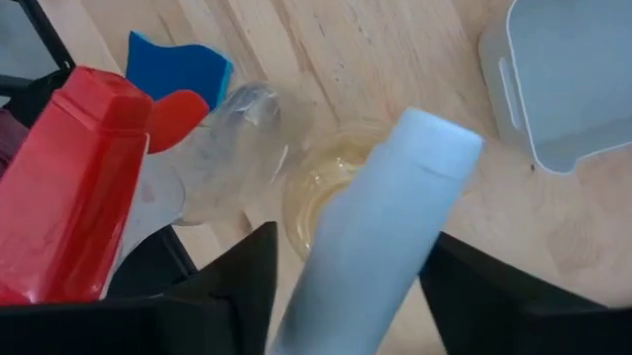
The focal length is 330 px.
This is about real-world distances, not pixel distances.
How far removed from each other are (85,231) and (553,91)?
0.372 metres

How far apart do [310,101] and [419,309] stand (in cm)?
26.8

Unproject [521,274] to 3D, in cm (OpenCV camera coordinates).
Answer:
(4.4, 2.1, 6.9)

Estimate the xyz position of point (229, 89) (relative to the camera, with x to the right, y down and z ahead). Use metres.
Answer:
(-0.090, -0.093, 0.344)

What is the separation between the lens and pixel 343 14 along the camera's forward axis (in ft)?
1.026

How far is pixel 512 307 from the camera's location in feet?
0.197

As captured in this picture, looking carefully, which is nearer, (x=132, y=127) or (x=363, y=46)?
(x=132, y=127)

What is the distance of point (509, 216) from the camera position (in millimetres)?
339

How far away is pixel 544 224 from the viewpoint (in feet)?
1.105

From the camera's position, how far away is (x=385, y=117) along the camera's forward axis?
0.331 m

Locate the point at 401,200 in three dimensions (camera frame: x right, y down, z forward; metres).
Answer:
(0.021, 0.005, 0.079)

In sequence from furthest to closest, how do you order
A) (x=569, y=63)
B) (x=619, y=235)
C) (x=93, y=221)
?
(x=619, y=235) → (x=569, y=63) → (x=93, y=221)

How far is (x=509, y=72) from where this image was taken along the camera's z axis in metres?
0.243

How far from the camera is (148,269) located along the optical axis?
0.424m

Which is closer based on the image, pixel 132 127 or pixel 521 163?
pixel 132 127

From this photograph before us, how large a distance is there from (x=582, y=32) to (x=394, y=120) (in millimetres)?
180

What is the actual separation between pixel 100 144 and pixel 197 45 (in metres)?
0.280

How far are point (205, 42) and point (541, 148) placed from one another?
346 millimetres

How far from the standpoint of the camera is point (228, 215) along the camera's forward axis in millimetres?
381

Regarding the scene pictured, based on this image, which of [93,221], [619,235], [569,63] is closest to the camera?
[93,221]

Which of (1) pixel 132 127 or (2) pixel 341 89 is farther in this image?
(2) pixel 341 89

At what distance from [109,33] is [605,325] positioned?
0.433 m

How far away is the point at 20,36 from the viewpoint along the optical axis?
1.195 feet
